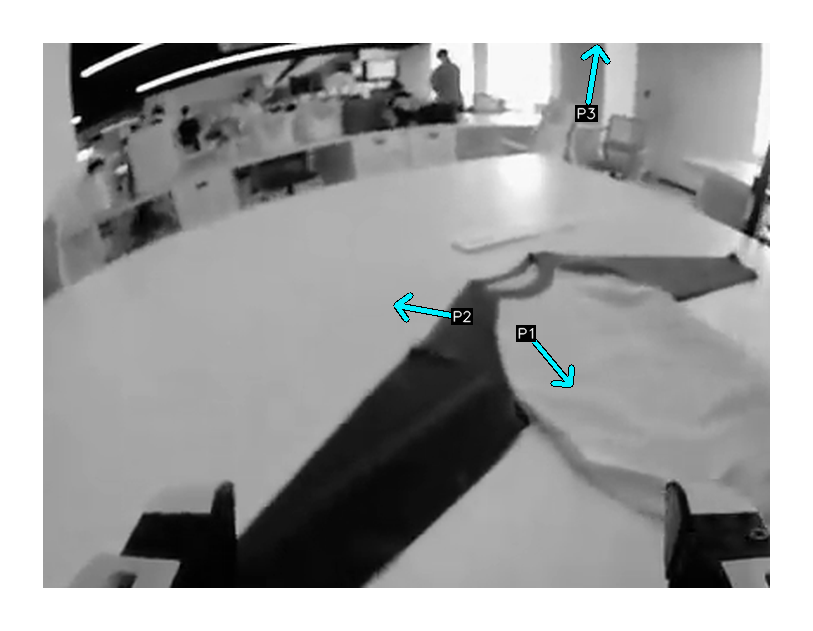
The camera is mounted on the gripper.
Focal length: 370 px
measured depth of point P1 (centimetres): 31
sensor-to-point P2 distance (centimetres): 46
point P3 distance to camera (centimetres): 305
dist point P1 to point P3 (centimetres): 474
